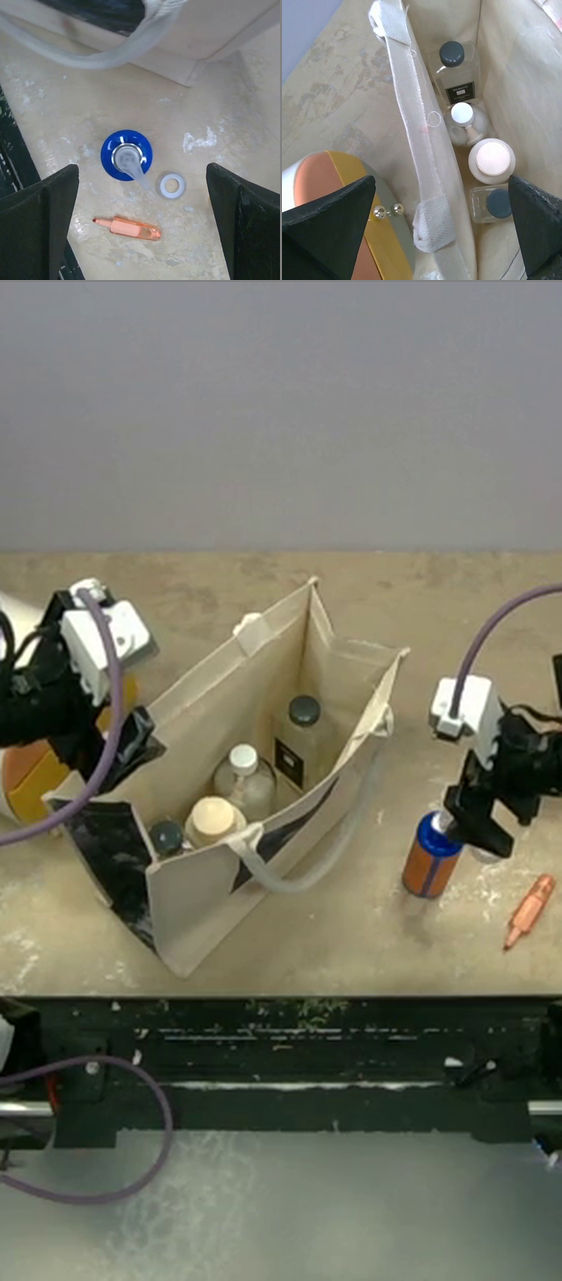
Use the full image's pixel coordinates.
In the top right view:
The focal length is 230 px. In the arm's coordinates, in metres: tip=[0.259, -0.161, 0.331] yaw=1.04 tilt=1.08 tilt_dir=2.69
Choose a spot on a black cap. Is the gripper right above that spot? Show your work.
Black cap: pixel (452, 53)
Spot straight below the gripper: (454, 185)
Gap right in the image ≈ -0.012 m
Gap up in the image ≈ 0.187 m
Image right, in the arm's axes = (cos(yaw), sin(yaw)) = (cos(1.04), sin(1.04)) = (0.506, 0.862)
Image up, in the arm's axes = (-sin(yaw), cos(yaw)) = (-0.862, 0.506)
Move = gap right × image right + gap up × image up = -0.012 × (0.506, 0.862) + 0.187 × (-0.862, 0.506) = (-0.167, 0.084) m
New position = tip + move = (0.259, -0.161) + (-0.167, 0.084) = (0.092, -0.077) m
Length of the move = √((-0.167)² + 0.084²) = 0.187 m
Lined up (within 0.02 m)? 0.187 ≥ 0.02, so no
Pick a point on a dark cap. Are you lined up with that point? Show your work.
Dark cap: pixel (497, 202)
Spot straight below the gripper: (454, 185)
Gap right in the image ≈ 0.042 m
Gap up in the image ≈ -0.017 m
Image right, in the arm's axes = (cos(yaw), sin(yaw)) = (cos(1.04), sin(1.04)) = (0.506, 0.862)
Image up, in the arm's axes = (-sin(yaw), cos(yaw)) = (-0.862, 0.506)
Move = gap right × image right + gap up × image up = 0.042 × (0.506, 0.862) + (-0.017) × (-0.862, 0.506) = (0.036, 0.028) m
New position = tip + move = (0.259, -0.161) + (0.036, 0.028) = (0.295, -0.133) m
Length of the move = √(0.036² + 0.028²) = 0.046 m
Lined up (within 0.02 m)? 0.046 ≥ 0.02, so no
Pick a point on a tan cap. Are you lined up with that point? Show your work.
Tan cap: pixel (492, 160)
Spot straight below the gripper: (454, 185)
Gap right in the image ≈ 0.038 m
Gap up in the image ≈ 0.038 m
Image right, in the arm's axes = (cos(yaw), sin(yaw)) = (cos(1.04), sin(1.04)) = (0.506, 0.862)
Image up, in the arm's axes = (-sin(yaw), cos(yaw)) = (-0.862, 0.506)
Move = gap right × image right + gap up × image up = 0.038 × (0.506, 0.862) + 0.038 × (-0.862, 0.506) = (-0.014, 0.052) m
New position = tip + move = (0.259, -0.161) + (-0.014, 0.052) = (0.245, -0.109) m
Length of the move = √((-0.014)² + 0.052²) = 0.054 m
Lined up (within 0.02 m)? 0.054 ≥ 0.02, so no
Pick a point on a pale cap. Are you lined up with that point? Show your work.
Pale cap: pixel (462, 116)
Spot straight below the gripper: (454, 185)
Gap right in the image ≈ 0.000 m
Gap up in the image ≈ 0.096 m
Image right, in the arm's axes = (cos(yaw), sin(yaw)) = (cos(1.04), sin(1.04)) = (0.506, 0.862)
Image up, in the arm's axes = (-sin(yaw), cos(yaw)) = (-0.862, 0.506)
Move = gap right × image right + gap up × image up = 0.000 × (0.506, 0.862) + 0.096 × (-0.862, 0.506) = (-0.083, 0.049) m
New position = tip + move = (0.259, -0.161) + (-0.083, 0.049) = (0.176, -0.112) m
Length of the move = √((-0.083)² + 0.049²) = 0.096 m
Lined up (within 0.02 m)? 0.096 ≥ 0.02, so no
